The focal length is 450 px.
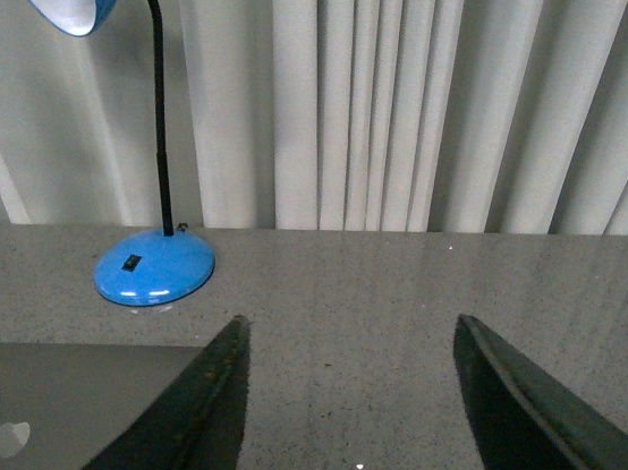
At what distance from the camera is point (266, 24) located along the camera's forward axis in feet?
1.721

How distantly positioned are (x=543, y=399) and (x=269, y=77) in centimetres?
54.4

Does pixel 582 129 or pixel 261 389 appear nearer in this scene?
pixel 261 389

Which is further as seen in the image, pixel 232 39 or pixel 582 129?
pixel 582 129

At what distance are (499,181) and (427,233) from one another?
12.2 cm

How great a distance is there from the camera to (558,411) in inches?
2.77

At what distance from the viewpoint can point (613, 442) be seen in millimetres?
65

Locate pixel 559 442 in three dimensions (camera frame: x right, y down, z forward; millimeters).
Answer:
(36, 31, 67)

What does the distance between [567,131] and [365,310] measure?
13.20 inches

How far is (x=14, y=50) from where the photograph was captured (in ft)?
1.745

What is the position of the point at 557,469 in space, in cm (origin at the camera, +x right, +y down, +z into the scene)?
(3.7, 3.5, 6.8)

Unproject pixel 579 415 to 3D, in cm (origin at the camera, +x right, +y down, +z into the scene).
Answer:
(4.1, 2.8, 7.0)

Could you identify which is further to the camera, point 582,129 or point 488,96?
point 582,129

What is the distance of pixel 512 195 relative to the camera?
63.4 cm

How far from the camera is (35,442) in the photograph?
1.136 ft

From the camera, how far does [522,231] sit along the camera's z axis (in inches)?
25.49

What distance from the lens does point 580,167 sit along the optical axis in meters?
0.610

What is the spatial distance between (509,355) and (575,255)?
0.598 m

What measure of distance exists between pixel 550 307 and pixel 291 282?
0.293 meters

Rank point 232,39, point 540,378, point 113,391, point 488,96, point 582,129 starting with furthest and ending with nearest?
point 582,129
point 488,96
point 232,39
point 113,391
point 540,378

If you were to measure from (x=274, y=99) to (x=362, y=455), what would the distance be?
15.79 inches

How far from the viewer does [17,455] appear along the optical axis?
337 millimetres

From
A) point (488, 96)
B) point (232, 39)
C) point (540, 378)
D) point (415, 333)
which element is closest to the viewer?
point (540, 378)
